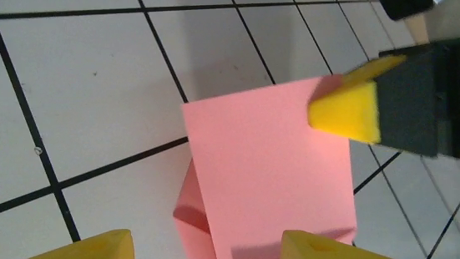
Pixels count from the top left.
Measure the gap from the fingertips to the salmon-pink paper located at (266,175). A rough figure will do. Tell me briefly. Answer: About 4 inches straight-line.
